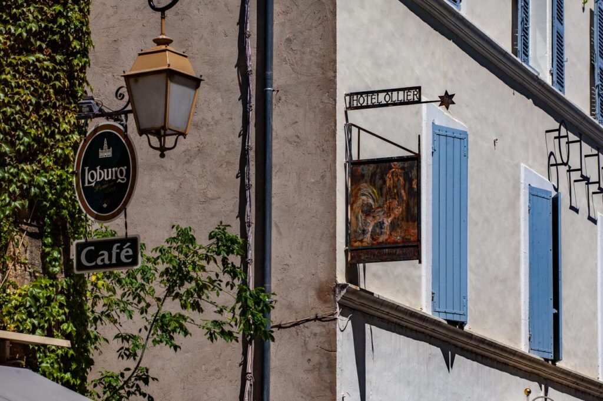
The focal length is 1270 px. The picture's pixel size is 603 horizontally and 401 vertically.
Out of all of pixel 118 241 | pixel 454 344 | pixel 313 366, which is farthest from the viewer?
pixel 454 344

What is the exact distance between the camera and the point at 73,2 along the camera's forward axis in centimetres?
995

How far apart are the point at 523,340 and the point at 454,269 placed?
2.15 metres

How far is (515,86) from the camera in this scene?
15.0 m

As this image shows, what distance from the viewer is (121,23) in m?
12.4

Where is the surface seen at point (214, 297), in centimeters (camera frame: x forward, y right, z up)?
(1128, -77, -86)

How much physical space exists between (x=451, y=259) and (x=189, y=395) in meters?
3.12

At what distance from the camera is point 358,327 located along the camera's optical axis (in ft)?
36.8

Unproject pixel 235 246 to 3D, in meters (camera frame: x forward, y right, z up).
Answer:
(9.93, -0.52, -0.36)

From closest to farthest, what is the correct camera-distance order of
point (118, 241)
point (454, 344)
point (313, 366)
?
1. point (118, 241)
2. point (313, 366)
3. point (454, 344)

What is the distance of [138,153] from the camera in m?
12.0

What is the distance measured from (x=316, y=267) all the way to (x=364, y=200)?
0.72 metres

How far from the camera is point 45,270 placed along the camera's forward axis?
9570mm

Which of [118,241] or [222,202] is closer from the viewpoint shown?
[118,241]

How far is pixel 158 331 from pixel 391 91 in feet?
9.90

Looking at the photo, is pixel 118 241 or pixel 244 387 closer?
pixel 118 241

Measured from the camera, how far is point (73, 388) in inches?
378

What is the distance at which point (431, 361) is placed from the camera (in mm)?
12383

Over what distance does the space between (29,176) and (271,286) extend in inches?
102

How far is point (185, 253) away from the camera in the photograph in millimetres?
9789

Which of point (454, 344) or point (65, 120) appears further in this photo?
point (454, 344)

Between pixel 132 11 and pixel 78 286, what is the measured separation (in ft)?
12.0

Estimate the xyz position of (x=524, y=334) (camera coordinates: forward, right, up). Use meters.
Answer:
(14.53, 2.55, -1.54)
